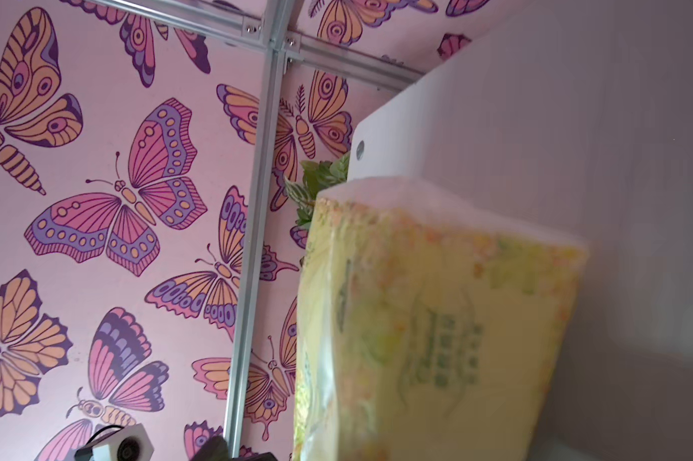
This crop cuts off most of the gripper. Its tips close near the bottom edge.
How far apart sideways are the gripper tips and the yellow tissue pack, and in what direction? -> right by 0.017 metres
Homework: given the wrist camera view, must the robot's hand move up or down to point directly at the yellow tissue pack? -> up
depth from camera for the yellow tissue pack -> 0.055 metres
